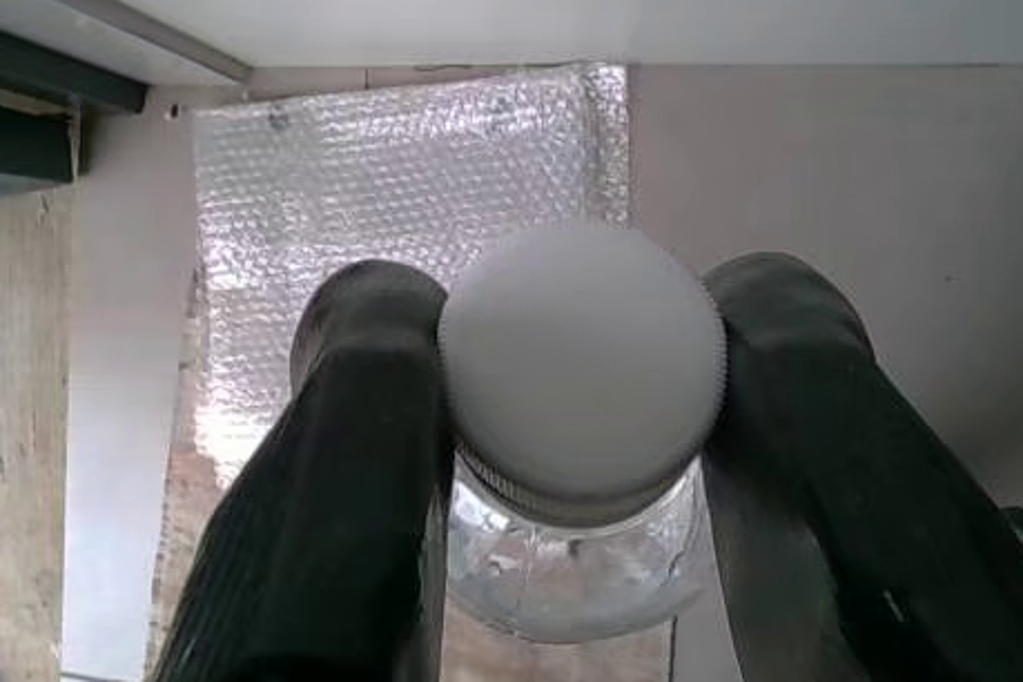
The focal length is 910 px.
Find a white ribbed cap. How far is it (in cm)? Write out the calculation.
Position in the image: (580, 337)
Edge pixels: (563, 227), (612, 519)
Size in pixels = sqrt((612 - 563)^2 + (519 - 227)^2) = 296 px
True size ≈ 2.8 cm
Depth = focal length * true size / size in pixels = 910 * 2.8 / 296 = 8.6 cm
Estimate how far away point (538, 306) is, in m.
0.08
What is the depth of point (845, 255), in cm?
60.3
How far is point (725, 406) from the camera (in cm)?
8.1
